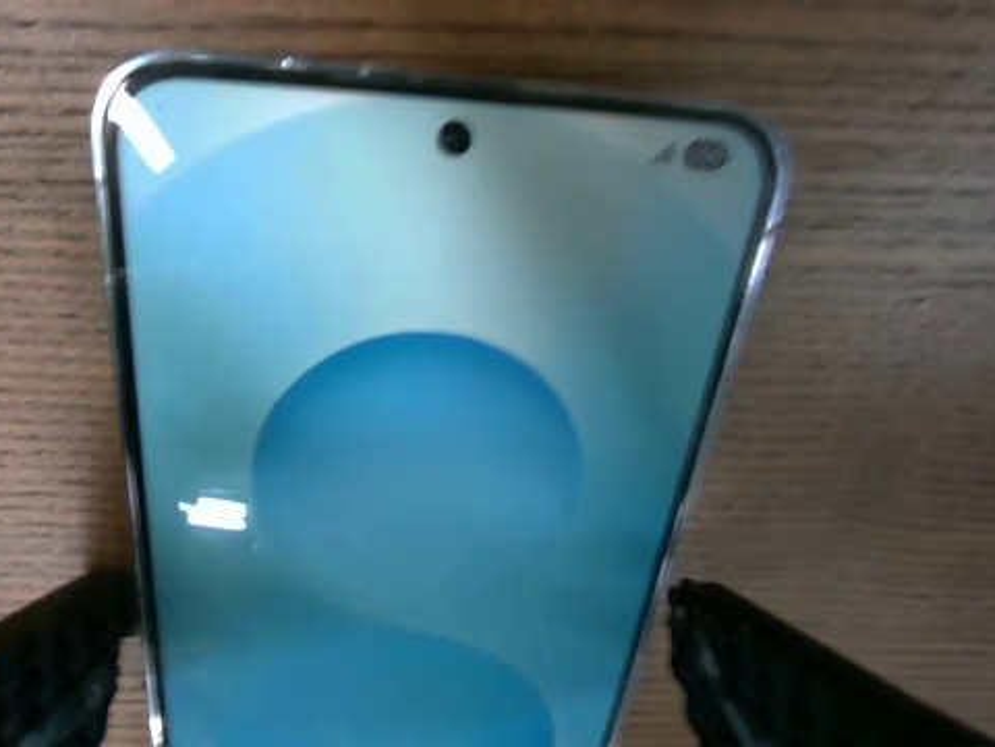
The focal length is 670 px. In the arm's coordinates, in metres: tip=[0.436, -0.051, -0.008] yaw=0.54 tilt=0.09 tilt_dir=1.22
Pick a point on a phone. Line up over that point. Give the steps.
Phone: pixel (436, 262)
Spot straight below the gripper: (400, 613)
Error right in the image ≈ 0.003 m
Error up in the image ≈ 0.050 m
Image right, in the arm's axes = (cos(yaw), sin(yaw)) = (cos(0.54), sin(0.54)) = (0.858, 0.514)
Image up, in the arm's axes = (-sin(yaw), cos(yaw)) = (-0.514, 0.858)
Move = error right × image right + error up × image up = 0.003 × (0.858, 0.514) + 0.050 × (-0.514, 0.858) = (-0.023, 0.044) m
Goal = tip + move = (0.436, -0.051) + (-0.023, 0.044) = (0.413, -0.007) m
Length of the move = √((-0.023)² + 0.044²) = 0.050 m
Lined up before the move (within 0.02 m)? 0.050 ≥ 0.02, so no
